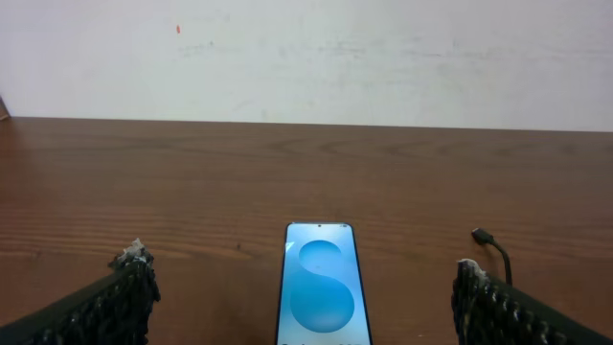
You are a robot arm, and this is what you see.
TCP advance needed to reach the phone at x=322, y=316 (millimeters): 108
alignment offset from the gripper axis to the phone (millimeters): 12 to the right, 148 down
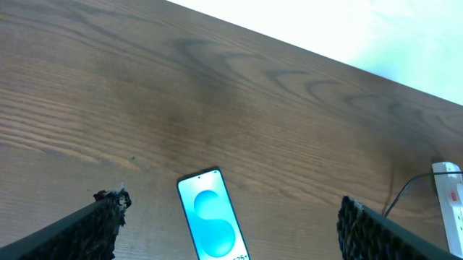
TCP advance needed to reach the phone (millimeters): 219
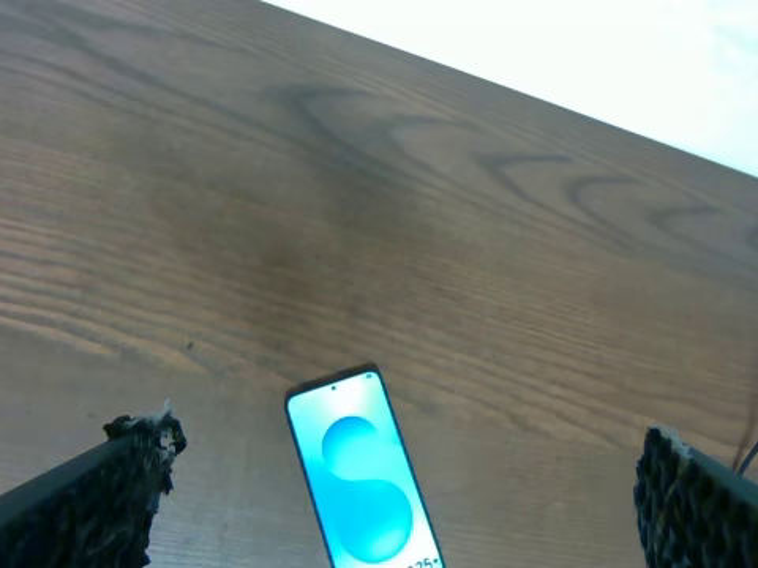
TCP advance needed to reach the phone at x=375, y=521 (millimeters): 180
